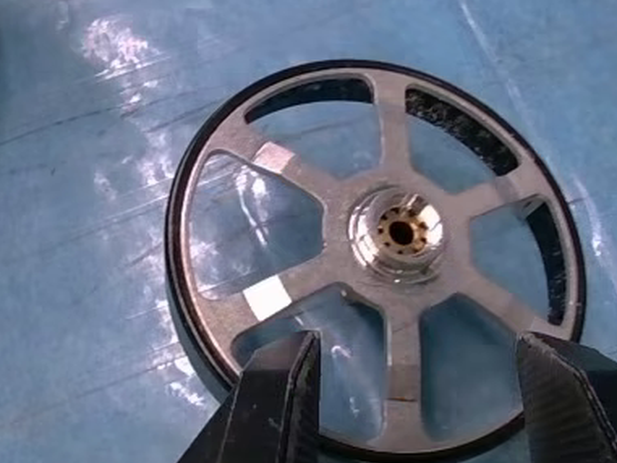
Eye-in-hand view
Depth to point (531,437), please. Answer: 3.5 inches
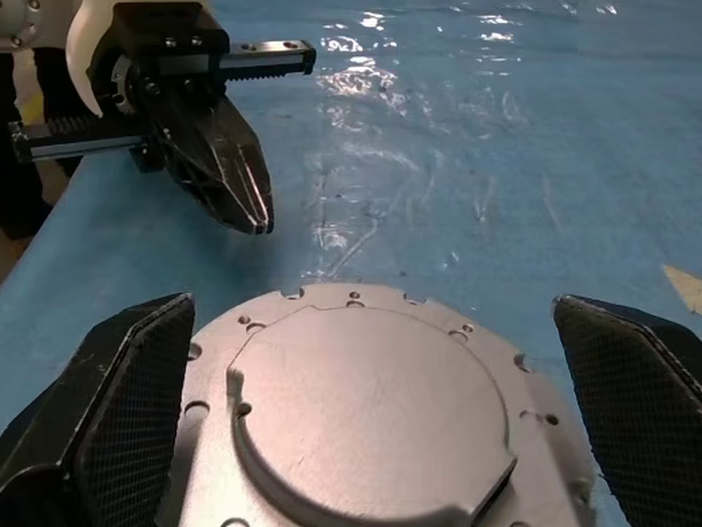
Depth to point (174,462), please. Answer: 3.4 inches
